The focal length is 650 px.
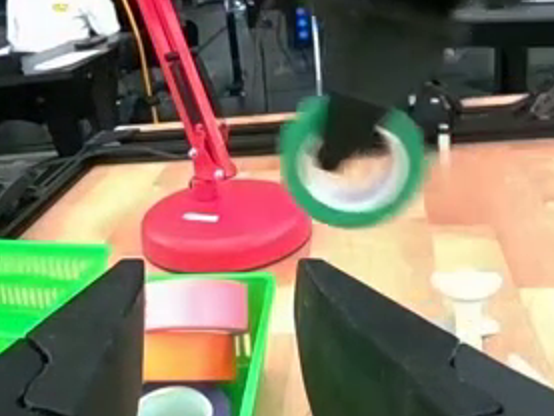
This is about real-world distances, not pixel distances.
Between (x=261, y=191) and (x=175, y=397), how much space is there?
289 millimetres

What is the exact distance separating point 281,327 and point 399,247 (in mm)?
136

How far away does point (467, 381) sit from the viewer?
69 mm

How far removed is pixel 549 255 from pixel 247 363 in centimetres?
26.1

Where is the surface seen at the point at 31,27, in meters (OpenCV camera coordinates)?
(-1.065, -0.788, 2.645)

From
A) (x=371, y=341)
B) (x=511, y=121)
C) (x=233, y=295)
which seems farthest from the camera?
(x=511, y=121)

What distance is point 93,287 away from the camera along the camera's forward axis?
9.2 cm

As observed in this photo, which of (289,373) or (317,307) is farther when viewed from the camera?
(289,373)

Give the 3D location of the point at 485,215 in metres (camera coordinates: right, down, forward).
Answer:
(0.170, 0.005, 0.585)

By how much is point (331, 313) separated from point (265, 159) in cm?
68.4

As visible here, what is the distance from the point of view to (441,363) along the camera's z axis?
73 millimetres

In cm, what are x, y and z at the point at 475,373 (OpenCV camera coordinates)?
(1.9, 1.6, 7.1)

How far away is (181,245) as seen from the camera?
53.4 cm

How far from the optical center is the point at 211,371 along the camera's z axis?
35.7 centimetres

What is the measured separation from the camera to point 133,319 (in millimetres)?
88

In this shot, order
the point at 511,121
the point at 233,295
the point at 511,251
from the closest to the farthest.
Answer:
the point at 233,295
the point at 511,251
the point at 511,121

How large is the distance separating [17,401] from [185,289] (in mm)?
313

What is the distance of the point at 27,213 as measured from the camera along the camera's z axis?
64.9cm

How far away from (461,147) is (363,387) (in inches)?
27.40

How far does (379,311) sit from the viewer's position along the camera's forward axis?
0.285 ft

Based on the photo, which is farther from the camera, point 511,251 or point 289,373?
point 511,251

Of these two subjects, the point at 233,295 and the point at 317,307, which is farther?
the point at 233,295

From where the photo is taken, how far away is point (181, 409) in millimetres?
339
